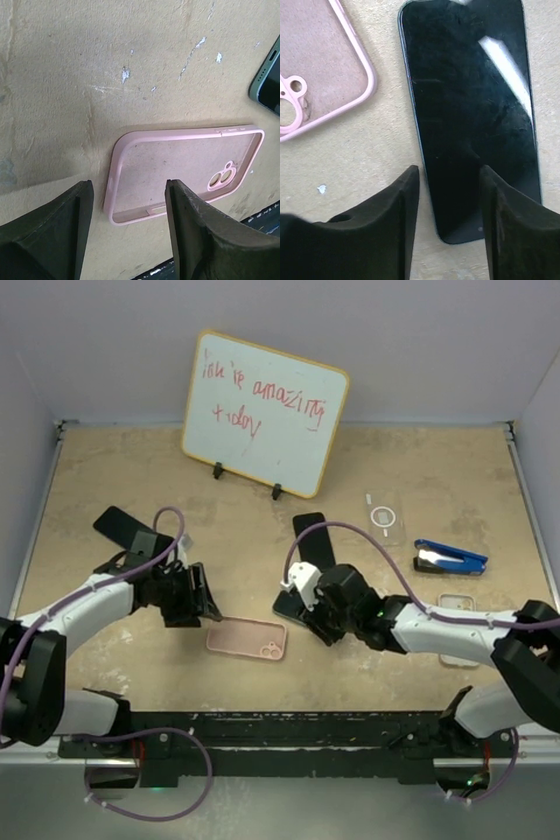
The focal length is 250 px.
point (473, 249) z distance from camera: 17 centimetres.
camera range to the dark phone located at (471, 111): 15 centimetres.
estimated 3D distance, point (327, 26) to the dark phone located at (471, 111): 9 centimetres.
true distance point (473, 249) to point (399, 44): 14 centimetres.
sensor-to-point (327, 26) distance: 15 centimetres.
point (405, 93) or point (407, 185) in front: Point (407, 185).
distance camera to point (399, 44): 15 centimetres.
